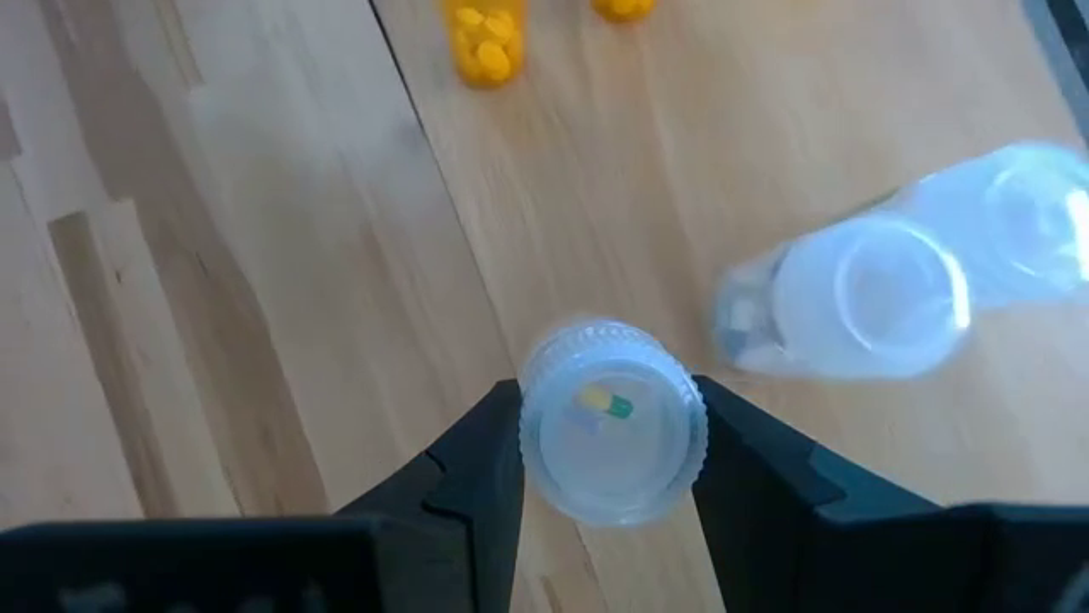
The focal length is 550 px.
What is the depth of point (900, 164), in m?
0.171
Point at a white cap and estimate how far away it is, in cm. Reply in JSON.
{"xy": [615, 414], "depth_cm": 9.3}
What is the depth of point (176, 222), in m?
0.295
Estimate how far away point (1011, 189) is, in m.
0.106
